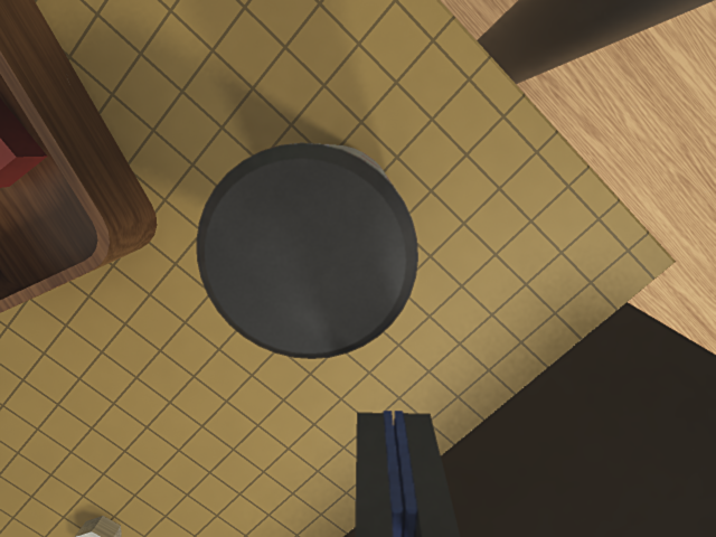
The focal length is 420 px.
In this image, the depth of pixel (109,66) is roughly 0.22 m.
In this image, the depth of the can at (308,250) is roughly 0.12 m.
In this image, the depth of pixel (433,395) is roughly 0.27 m.
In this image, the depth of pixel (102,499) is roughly 0.30 m.
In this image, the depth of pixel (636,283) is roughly 0.25 m.
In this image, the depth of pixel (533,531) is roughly 0.41 m.
